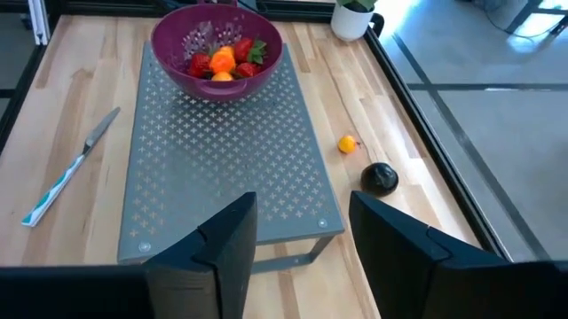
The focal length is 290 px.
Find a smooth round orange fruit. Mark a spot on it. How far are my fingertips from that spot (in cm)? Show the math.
Where the fingertips would meet: at (310, 207), depth ≈ 10.9 cm
Smooth round orange fruit: at (222, 65), depth ≈ 35.4 cm
Ahead = object depth - fingertip depth = 35.4 - 10.9 = 24.5 cm
Right of the fingertips ≈ -8.4 cm
Down from the fingertips ≈ -13.2 cm
Straight-line distance = √(ahead² + right² + down²) = √(24.5² + (-8.4)² + (-13.2)²) = 29.1 cm
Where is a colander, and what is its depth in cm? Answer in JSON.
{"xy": [201, 25], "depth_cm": 38.0}
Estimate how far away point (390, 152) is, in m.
0.552
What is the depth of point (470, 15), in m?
2.829
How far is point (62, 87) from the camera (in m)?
0.526
